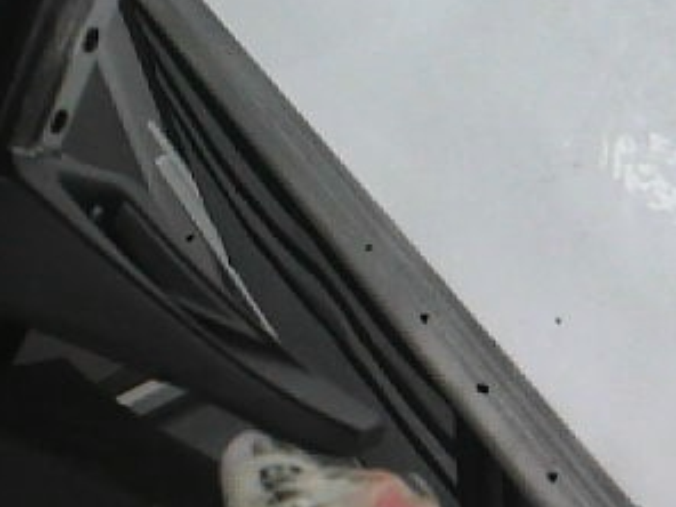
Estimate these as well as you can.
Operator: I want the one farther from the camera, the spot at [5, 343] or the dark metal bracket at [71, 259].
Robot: the spot at [5, 343]
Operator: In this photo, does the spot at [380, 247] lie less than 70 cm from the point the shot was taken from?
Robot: yes
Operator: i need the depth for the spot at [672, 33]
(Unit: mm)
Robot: approximately 271 mm
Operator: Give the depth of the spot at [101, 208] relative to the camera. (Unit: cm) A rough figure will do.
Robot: approximately 20 cm
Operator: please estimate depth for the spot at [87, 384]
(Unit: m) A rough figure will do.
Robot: approximately 0.20 m
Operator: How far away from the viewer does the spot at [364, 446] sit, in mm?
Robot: approximately 170 mm
